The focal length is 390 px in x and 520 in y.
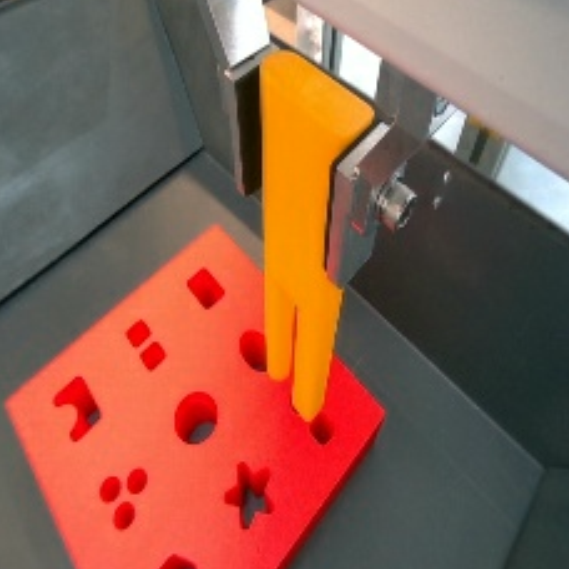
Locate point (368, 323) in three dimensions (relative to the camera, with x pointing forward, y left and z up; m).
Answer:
(0.426, -0.091, -0.032)

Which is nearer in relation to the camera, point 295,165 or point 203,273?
point 295,165

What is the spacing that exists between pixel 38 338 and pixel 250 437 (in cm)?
26.0

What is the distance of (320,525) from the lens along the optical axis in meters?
0.33

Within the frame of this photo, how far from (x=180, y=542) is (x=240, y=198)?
1.065 ft

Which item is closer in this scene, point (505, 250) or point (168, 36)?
point (505, 250)

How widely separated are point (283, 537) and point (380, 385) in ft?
0.53

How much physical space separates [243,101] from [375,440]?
0.971 feet

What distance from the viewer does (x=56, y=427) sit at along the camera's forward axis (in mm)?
316

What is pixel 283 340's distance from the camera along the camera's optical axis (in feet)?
0.70

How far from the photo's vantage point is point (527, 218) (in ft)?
0.98

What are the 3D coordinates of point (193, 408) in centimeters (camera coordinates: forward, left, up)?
(34.3, 8.1, -8.2)

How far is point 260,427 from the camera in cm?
31.9

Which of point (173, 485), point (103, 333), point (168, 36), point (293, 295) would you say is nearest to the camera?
point (293, 295)

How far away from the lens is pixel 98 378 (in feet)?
1.10

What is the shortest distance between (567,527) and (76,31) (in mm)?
638

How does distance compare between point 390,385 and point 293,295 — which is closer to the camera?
point 293,295

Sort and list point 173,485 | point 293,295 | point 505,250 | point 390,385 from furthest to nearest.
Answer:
point 390,385
point 505,250
point 173,485
point 293,295

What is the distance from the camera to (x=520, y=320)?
32.7 cm

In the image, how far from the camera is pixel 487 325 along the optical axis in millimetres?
349

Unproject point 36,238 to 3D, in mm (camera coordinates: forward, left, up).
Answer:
(445, 287, 40)

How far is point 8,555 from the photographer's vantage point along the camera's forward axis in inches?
12.49

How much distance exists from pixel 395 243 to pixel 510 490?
19.7 centimetres
